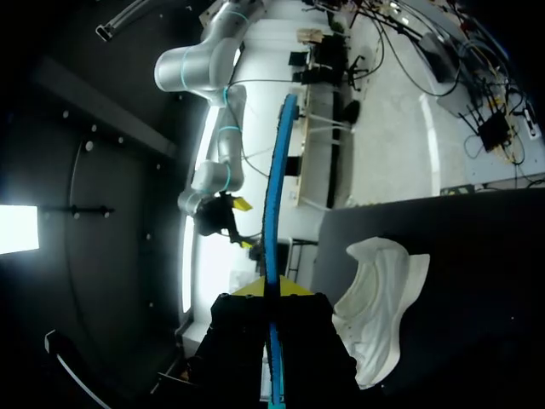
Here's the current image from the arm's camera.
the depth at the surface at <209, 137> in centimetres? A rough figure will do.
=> That's 297 centimetres.
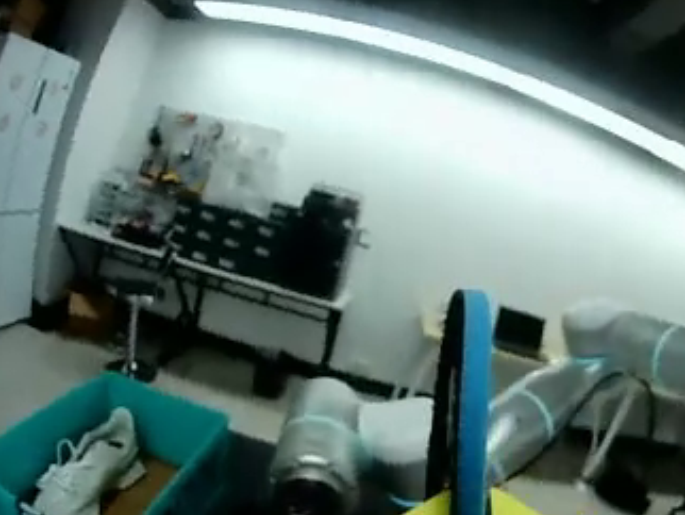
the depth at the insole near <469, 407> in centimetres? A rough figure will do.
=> That's 9 centimetres.
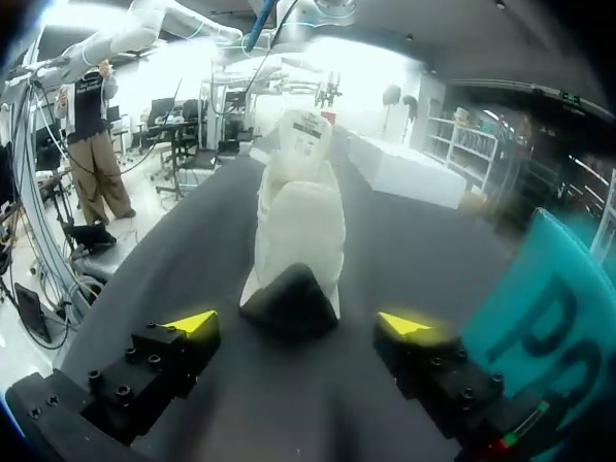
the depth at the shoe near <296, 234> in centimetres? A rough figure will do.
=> That's 14 centimetres.
